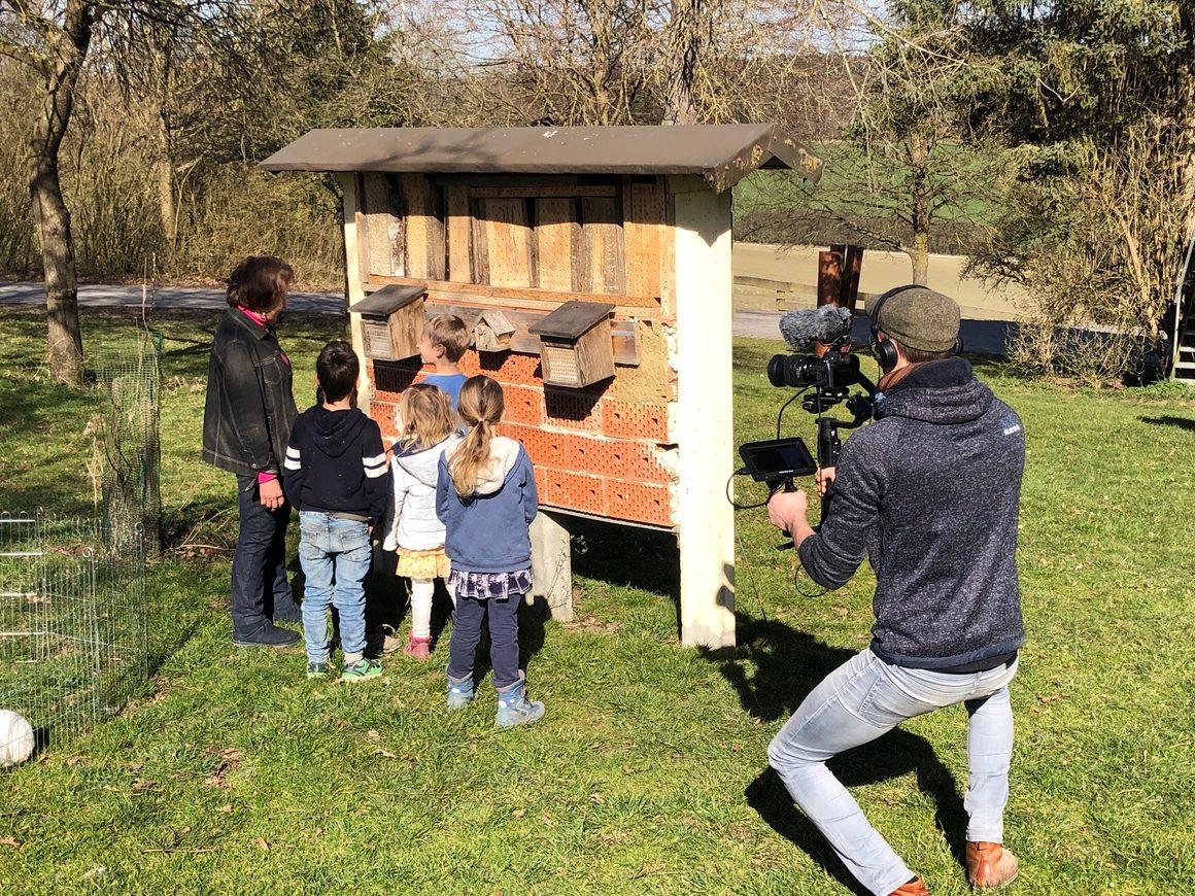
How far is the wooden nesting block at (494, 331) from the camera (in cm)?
575.4
